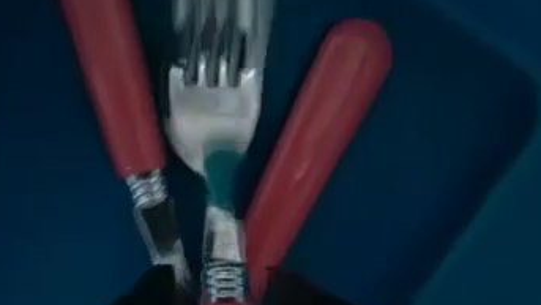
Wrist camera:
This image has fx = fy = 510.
- Which is farther away in this picture, the point at column 216, row 201 or pixel column 437, row 294?
- Pixel column 437, row 294.
- Pixel column 237, row 218: more than 12 in from the lens or not? Return a boolean.
- False
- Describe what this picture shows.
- It is a dim, slightly blurry close-up of cutlery, including a metal fork and thick rounded handles, lying on a dark surface.
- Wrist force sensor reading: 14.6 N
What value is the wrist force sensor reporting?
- 14.6 N
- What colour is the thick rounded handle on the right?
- The handle on the right is red.
- please estimate depth for the tines at column 208, row 92
Answer in inches.
- 5.1 in.
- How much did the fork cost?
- I can't tell the fork's price from a photo.
